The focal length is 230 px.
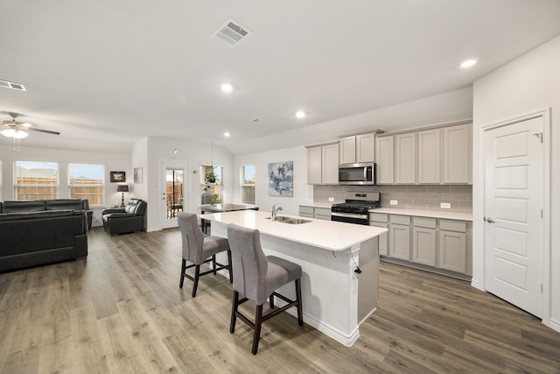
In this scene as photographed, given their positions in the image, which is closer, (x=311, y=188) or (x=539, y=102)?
(x=539, y=102)

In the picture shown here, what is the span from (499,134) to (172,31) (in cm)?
367

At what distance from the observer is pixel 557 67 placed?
2113 mm

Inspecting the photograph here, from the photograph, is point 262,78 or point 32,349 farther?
point 262,78

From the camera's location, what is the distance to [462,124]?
345 cm

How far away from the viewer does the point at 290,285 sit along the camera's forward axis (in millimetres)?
2432

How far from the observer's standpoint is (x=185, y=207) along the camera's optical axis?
23.7 ft

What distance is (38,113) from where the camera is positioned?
168 inches

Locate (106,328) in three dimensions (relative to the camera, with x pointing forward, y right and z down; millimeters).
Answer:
(2188, -1670, 1355)

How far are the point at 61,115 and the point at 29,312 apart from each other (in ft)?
12.1

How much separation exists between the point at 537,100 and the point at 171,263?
17.2 feet

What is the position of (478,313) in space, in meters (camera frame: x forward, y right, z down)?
(2.40, 2.09, 1.33)

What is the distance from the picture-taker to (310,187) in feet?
19.8

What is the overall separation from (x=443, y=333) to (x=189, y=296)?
270cm

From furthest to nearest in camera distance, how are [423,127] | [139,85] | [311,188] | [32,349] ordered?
[311,188] → [423,127] → [139,85] → [32,349]

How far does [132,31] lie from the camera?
1985 millimetres

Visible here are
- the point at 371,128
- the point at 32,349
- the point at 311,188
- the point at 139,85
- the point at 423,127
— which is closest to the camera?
the point at 32,349

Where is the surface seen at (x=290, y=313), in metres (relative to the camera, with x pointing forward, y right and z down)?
(2.40, 0.12, 1.33)

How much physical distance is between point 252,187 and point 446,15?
6.67m

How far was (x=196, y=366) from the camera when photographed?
1.72m

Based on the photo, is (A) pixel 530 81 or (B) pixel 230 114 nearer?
(A) pixel 530 81

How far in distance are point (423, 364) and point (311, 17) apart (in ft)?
9.29

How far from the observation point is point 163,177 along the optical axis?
265 inches
